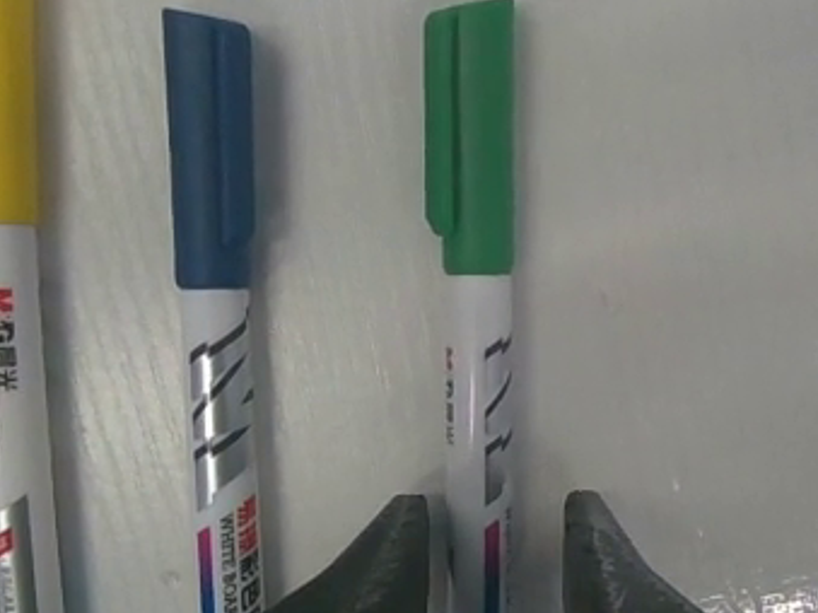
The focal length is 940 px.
What's the lateral misalignment of the green cap at (x=469, y=42) relative to the jaws?
Left by 0.3 cm.

How far ahead, along the approach direction, is the green cap at (x=469, y=42) from the gripper fingers?
About 4.2 cm.

